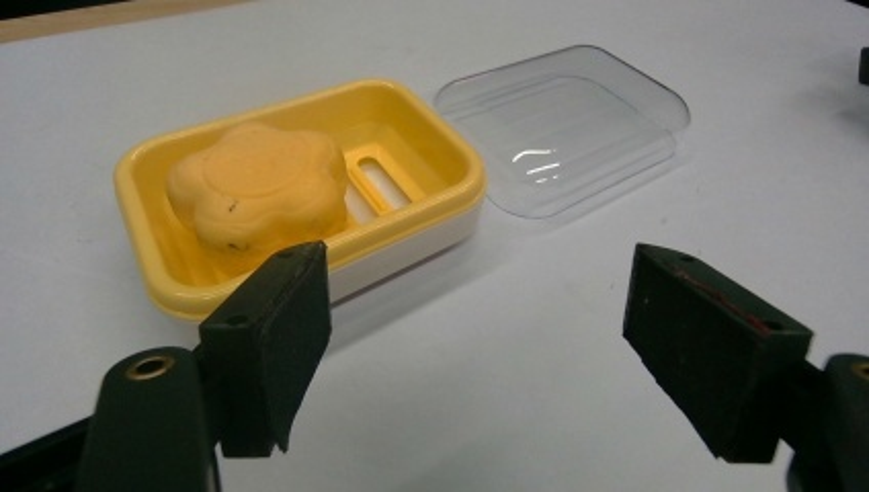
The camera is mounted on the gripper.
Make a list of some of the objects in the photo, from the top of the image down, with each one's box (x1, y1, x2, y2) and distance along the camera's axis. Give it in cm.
clear plastic lid: [434, 45, 691, 219], 26.0 cm
yellow soap dish: [115, 80, 486, 320], 21.0 cm
orange flower-shaped soap: [166, 123, 346, 258], 15.0 cm

